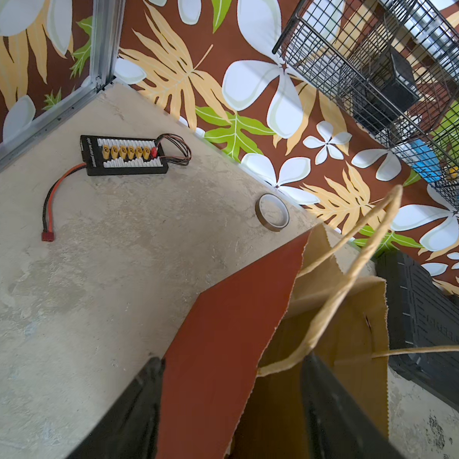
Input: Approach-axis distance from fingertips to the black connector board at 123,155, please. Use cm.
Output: 39.9 cm from the fingertips.
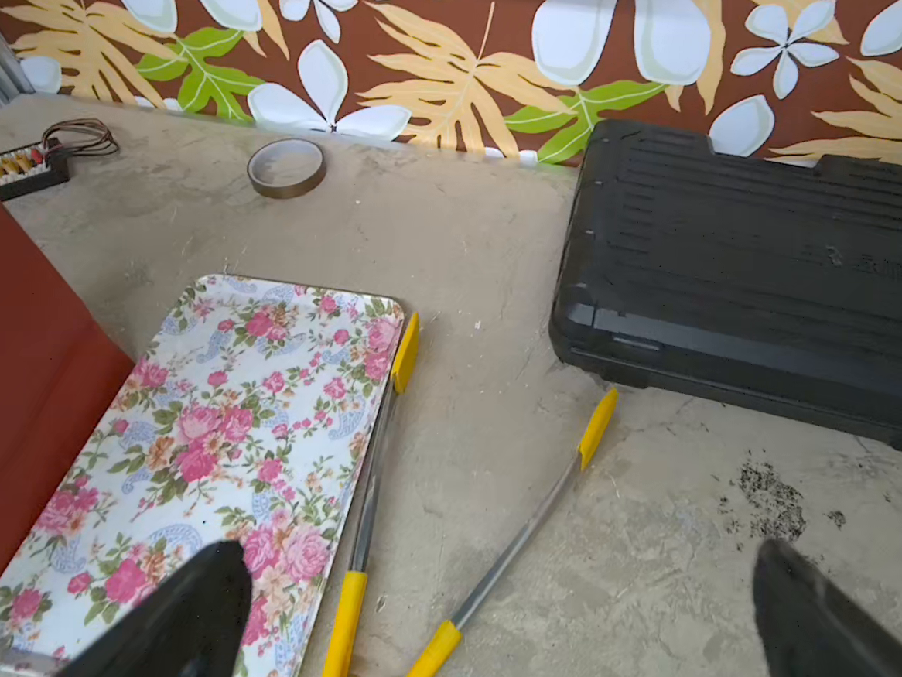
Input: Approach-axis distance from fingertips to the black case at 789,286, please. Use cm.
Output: 32.1 cm from the fingertips.
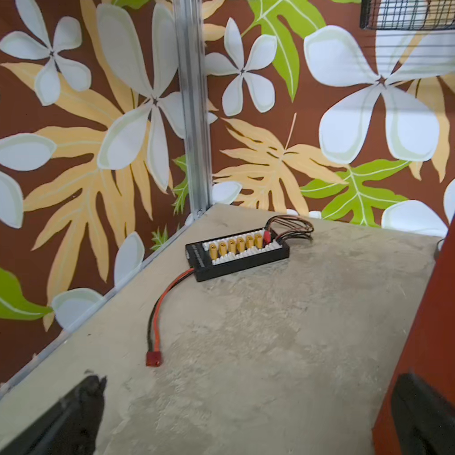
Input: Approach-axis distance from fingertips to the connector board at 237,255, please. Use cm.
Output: 28.5 cm from the fingertips.
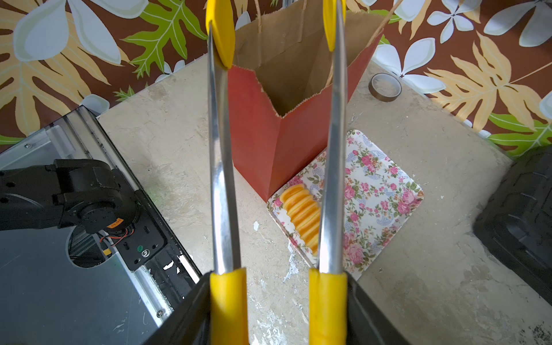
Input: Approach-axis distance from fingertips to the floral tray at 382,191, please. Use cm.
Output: 30.9 cm from the fingertips.
